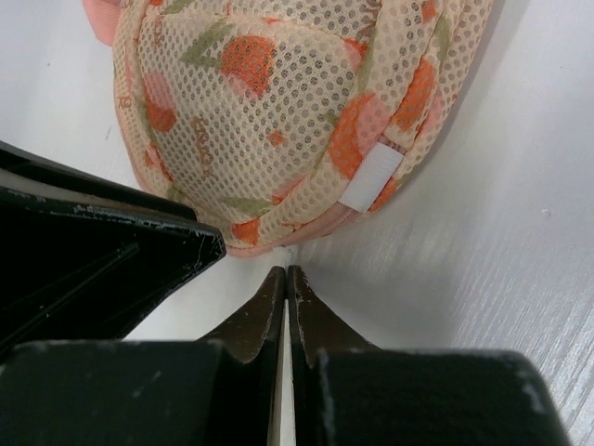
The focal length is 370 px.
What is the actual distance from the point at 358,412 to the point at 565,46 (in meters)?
0.143

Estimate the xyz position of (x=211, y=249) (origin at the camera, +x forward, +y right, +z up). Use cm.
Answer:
(13.6, -3.3, -1.2)

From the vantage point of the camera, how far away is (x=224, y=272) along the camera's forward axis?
6.63 inches

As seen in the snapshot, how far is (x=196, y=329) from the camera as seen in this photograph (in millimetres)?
173

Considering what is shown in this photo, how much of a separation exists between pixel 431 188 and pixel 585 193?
47mm

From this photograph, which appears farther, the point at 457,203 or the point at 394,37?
the point at 457,203

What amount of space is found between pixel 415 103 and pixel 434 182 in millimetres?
32

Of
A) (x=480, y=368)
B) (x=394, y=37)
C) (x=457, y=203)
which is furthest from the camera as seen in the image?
(x=457, y=203)

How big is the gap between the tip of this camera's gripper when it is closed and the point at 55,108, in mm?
208

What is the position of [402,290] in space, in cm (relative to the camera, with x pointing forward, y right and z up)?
(13.4, 3.9, -2.7)

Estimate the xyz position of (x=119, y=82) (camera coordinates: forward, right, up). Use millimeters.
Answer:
(149, -75, 57)

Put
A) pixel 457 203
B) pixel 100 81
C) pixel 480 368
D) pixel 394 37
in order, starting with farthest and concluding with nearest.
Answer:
pixel 100 81 → pixel 457 203 → pixel 394 37 → pixel 480 368

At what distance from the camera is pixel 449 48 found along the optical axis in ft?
0.381

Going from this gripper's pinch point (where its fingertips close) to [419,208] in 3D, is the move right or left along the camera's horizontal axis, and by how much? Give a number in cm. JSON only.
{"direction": "right", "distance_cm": 4.9}

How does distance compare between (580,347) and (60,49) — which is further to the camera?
(60,49)

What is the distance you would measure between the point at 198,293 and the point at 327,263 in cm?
6.9

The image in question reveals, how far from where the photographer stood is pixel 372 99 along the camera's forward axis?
11.2 cm

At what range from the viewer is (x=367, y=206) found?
129 millimetres

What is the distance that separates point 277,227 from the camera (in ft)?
0.456

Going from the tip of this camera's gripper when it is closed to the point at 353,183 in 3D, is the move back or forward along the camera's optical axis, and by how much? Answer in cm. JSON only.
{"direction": "back", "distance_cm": 2.4}

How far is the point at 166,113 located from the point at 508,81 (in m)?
0.127

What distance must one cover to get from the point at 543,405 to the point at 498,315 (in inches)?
4.19

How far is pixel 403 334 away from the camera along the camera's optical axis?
133mm

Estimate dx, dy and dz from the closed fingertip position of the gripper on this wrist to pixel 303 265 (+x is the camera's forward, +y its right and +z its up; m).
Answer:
(0.002, 0.006, 0.000)

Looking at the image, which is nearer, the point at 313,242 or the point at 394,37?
the point at 394,37

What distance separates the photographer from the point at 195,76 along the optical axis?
0.430 feet

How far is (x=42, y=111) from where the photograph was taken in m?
0.246
